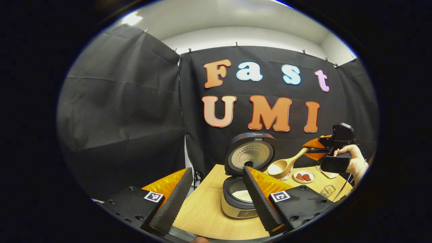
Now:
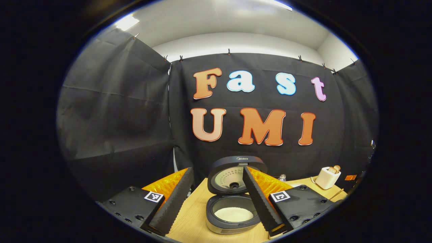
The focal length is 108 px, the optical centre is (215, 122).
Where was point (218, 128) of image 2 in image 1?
[229, 114]
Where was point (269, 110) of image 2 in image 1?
[277, 98]
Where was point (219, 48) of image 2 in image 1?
[227, 41]
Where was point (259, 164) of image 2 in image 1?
[273, 141]
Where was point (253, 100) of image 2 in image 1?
[261, 89]
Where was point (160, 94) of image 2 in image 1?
[172, 84]
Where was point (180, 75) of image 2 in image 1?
[190, 66]
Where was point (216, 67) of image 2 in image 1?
[225, 59]
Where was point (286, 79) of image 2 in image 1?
[291, 71]
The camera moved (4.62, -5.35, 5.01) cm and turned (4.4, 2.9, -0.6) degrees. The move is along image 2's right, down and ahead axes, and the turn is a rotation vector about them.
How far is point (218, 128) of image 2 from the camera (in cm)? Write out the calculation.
Same point in image 1: (229, 114)
Lens distortion: small
Without the rotation = (229, 114) rotated by (-4.4, -2.9, 0.6) degrees = (223, 122)
Disparity in y = 122 - 128 = -6 px, too small to triangulate
Depth: about 80.4 cm
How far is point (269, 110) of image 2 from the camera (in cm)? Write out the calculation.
Same point in image 1: (277, 98)
Lens distortion: too large to triangulate
Depth: about 72.3 cm
